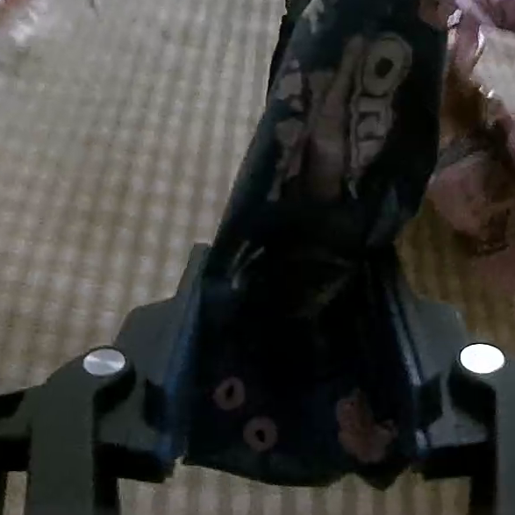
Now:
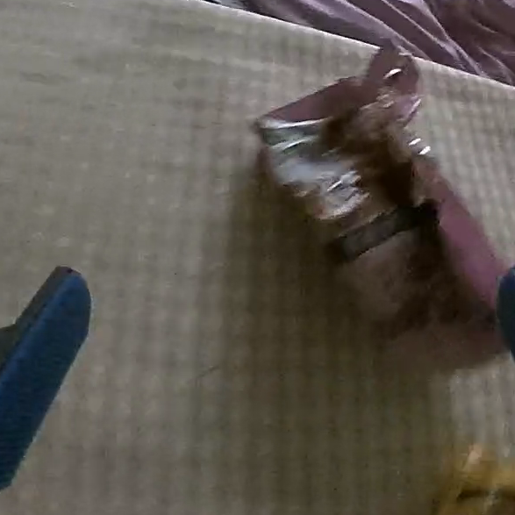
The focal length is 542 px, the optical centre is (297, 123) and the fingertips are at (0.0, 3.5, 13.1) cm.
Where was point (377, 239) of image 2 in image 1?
[453, 158]
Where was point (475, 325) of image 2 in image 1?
out of view
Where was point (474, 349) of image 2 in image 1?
out of view
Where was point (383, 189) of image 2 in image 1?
[454, 118]
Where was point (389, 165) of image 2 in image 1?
[457, 97]
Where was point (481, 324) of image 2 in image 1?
out of view
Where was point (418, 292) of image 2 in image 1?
[497, 212]
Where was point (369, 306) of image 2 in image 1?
[451, 221]
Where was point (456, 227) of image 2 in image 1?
out of view
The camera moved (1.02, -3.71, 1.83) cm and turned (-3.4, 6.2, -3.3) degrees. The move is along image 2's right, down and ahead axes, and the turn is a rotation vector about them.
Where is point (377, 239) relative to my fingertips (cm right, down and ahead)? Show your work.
In image 1: (453, 158)
Lens distortion: small
With the camera's turn undone = (453, 158) rotated by (3.4, -6.2, 3.3) degrees = (390, 132)
Disparity in y = 132 - 239 = -107 px
Pixels from centre = 132 - 123 = 9 px
Depth = (focal length × move down - pixels from centre × move ahead) / disparity = (542 × (-3.71) - 9 × 1.83) / (-107) = (-2010.82 - 16.47) / (-107) = -2027.29 / (-107) = 18.9 cm
Right of the camera = (x - centre x) × depth / focal length = (377 - 297) × 18.9 / 542 = 2.8 cm
Down from the camera = (y - centre y) × depth / focal length = (239 - 123) × 18.9 / 542 = 4.0 cm
Offset = (right, down, depth) - fingertips = (2.8, 4.0, 18.9) - (0.0, 3.5, 13.1) = (2.8, 0.5, 5.8) cm
Between the fingers? no
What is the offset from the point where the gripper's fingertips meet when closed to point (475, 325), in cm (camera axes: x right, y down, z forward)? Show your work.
In image 1: out of view, so can't triangulate
Estimated depth ≈ 18.2 cm
Right of the camera ≈ 6.6 cm
Down from the camera ≈ 7.4 cm
Offset = (right, down, depth) - fingertips = (6.6, 7.4, 18.2) - (0.0, 3.5, 13.1) = (6.6, 3.9, 5.1) cm
Between the fingers? no
